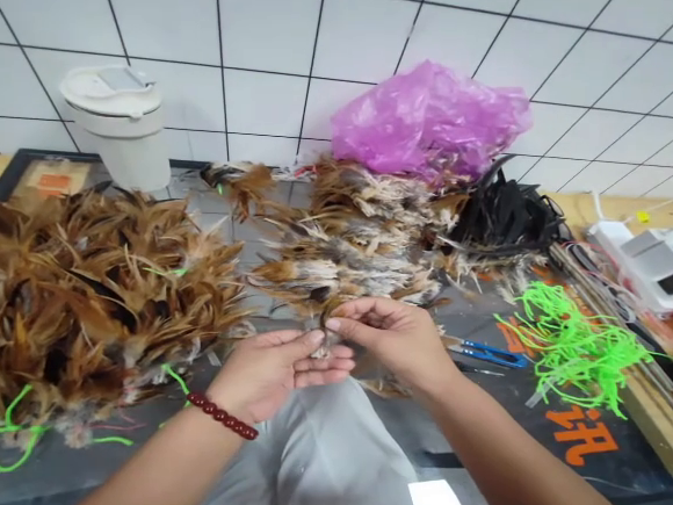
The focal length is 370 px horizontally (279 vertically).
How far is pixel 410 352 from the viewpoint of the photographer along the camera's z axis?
287 millimetres

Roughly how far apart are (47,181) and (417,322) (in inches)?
19.95

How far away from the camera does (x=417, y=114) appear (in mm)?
403

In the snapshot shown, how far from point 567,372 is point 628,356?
74 mm

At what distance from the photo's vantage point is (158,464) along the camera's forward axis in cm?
21.3

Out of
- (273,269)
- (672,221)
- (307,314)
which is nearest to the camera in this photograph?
(307,314)

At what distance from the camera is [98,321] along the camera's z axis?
29.7 cm

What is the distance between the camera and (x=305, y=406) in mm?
445

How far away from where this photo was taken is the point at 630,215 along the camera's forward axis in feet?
2.366

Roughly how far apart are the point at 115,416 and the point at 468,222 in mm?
482

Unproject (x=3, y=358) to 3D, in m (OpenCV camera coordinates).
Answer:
(-0.267, 0.113, 0.272)

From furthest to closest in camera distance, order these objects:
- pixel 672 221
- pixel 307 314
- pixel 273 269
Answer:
pixel 672 221 → pixel 273 269 → pixel 307 314

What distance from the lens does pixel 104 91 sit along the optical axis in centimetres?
36.8

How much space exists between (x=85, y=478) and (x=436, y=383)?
285 mm

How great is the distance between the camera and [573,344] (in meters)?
0.417

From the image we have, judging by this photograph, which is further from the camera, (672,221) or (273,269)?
(672,221)

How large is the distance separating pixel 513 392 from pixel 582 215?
19.37 inches

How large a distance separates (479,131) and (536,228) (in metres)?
0.192

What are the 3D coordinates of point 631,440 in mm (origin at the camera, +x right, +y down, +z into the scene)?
(302, 256, 360)

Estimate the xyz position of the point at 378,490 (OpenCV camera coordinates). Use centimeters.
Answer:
(4.7, 35.3, 37.5)

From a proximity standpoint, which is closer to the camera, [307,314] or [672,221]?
[307,314]

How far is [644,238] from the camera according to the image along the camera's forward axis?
0.572 m
